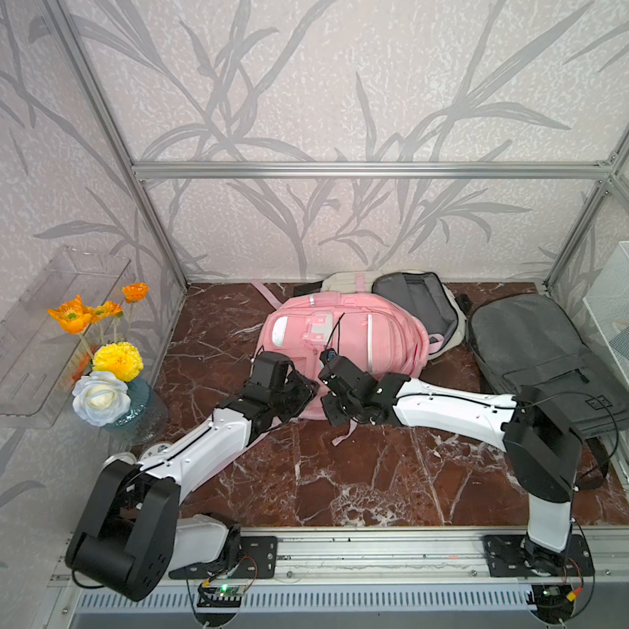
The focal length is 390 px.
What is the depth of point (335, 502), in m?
0.820
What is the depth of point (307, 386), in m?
0.784
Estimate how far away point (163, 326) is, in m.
1.166
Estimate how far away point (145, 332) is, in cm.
107.2
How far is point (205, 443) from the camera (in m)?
0.529
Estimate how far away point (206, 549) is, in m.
0.599
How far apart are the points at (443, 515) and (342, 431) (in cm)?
27.9
